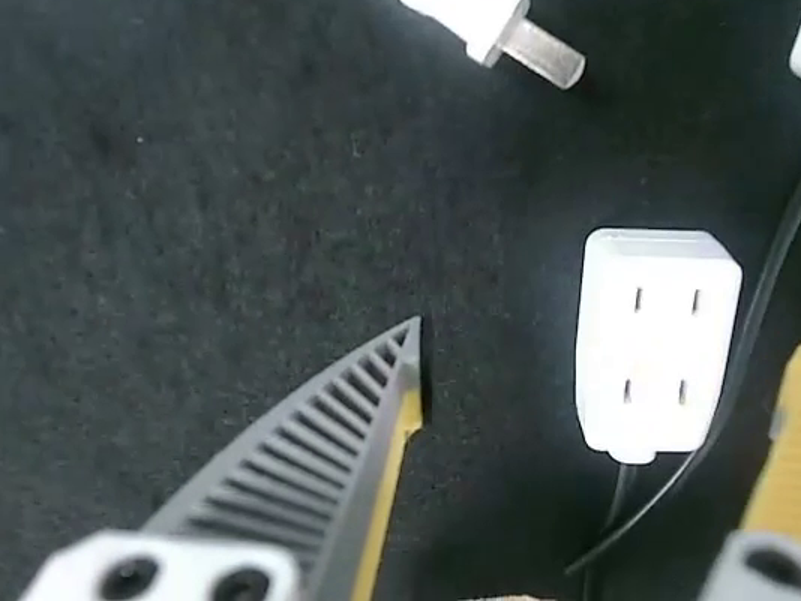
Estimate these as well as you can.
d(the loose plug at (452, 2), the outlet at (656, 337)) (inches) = 3.1
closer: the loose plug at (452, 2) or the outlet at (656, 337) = loose plug
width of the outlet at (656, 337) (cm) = 3.2
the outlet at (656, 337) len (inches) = 2.1
